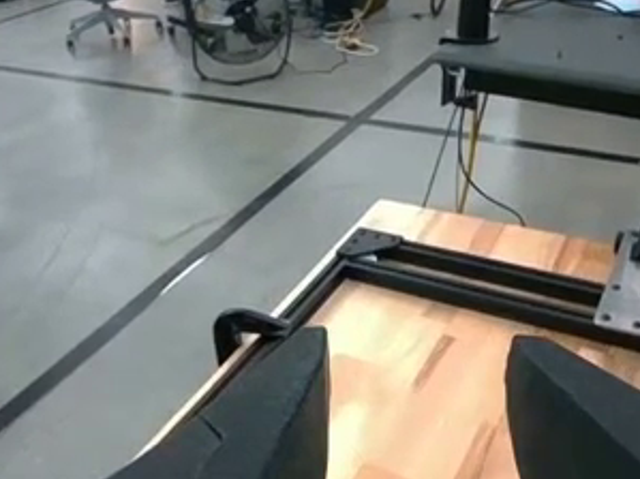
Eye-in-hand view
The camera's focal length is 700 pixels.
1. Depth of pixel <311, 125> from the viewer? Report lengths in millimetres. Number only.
3308
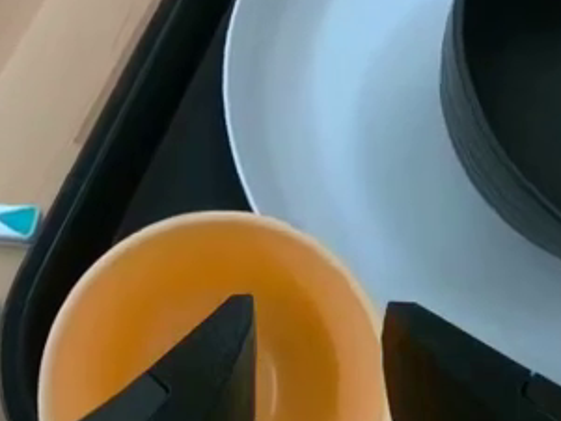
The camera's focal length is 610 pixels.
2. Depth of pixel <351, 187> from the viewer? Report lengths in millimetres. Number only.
253
